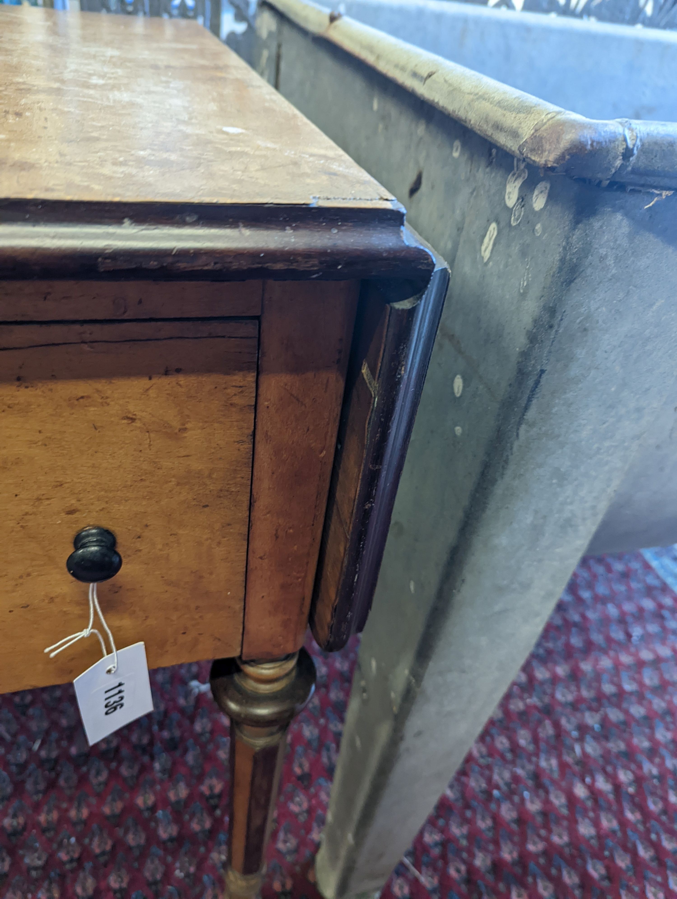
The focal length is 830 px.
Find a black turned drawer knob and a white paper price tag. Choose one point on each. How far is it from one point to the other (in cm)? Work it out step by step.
Black turned drawer knob: at (93, 556), depth: about 29.1 cm
White paper price tag: at (114, 692), depth: about 33.9 cm
Gap across the image: about 6.2 cm
Depth gap = 33.9 - 29.1 = 4.8 cm
Straight-line distance = sqrt(gap across the image^2 + depth gap^2) = sqrt(6.2^2 + 4.8^2) = 7.8 cm
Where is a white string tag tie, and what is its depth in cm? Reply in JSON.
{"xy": [89, 633], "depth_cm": 32.0}
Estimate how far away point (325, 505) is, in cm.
32.3
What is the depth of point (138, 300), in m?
0.257
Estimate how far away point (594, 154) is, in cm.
26.1
